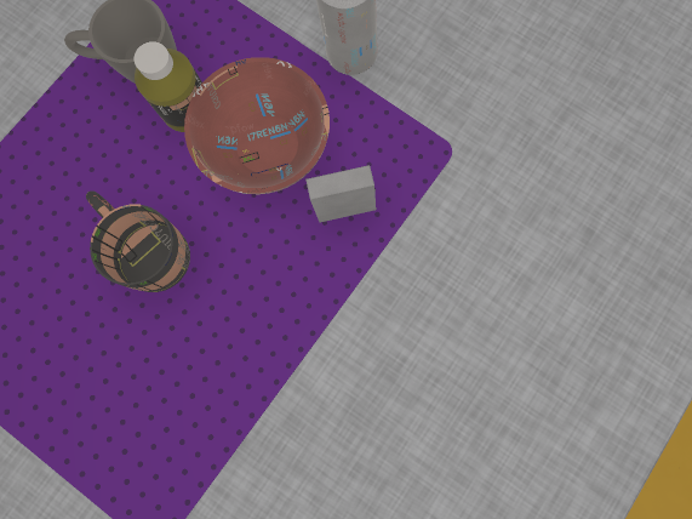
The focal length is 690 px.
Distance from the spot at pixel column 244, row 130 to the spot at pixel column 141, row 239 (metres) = 0.146
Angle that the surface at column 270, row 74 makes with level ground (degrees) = 67
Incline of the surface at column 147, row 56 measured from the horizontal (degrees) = 0
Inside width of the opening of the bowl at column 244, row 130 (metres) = 0.124
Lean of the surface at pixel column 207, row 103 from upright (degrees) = 22
